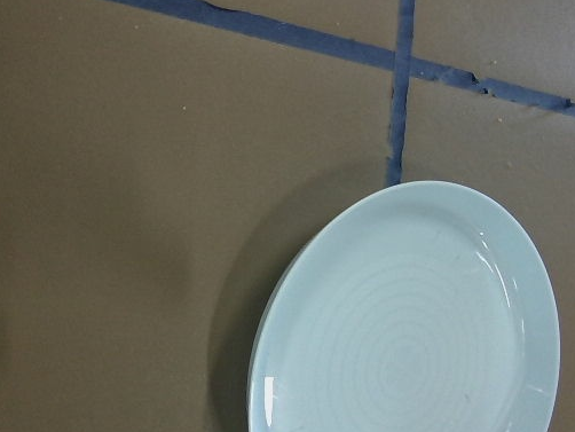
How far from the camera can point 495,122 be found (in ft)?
0.978

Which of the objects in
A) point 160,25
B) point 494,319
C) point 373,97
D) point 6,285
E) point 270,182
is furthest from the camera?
point 494,319

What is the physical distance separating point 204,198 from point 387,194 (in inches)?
3.32

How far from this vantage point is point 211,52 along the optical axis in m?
0.219

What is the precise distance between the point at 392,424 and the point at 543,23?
0.791 ft

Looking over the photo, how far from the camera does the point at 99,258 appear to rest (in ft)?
0.662

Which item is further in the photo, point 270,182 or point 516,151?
point 516,151

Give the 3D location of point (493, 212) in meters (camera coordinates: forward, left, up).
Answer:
(0.279, -0.106, 0.002)

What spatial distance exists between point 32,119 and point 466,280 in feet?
0.731

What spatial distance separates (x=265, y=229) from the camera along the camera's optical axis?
9.23 inches

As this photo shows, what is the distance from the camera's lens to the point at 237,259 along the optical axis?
0.751 ft

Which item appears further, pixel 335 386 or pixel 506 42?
pixel 506 42

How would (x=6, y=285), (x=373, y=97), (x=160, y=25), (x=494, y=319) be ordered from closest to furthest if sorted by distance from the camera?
(x=6, y=285), (x=160, y=25), (x=373, y=97), (x=494, y=319)

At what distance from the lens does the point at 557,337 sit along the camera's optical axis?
0.303 meters

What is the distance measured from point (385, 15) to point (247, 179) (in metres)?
0.109

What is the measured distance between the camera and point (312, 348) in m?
0.244

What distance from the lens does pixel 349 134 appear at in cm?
25.3

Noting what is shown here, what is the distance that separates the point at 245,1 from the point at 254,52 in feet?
0.070

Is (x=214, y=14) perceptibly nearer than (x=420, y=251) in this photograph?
Yes

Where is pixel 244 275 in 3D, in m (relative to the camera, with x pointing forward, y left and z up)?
(0.231, 0.019, -0.026)

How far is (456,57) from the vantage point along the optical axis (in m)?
0.282

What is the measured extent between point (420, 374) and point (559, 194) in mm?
144

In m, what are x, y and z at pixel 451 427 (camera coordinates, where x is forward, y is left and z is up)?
(0.287, -0.087, -0.113)
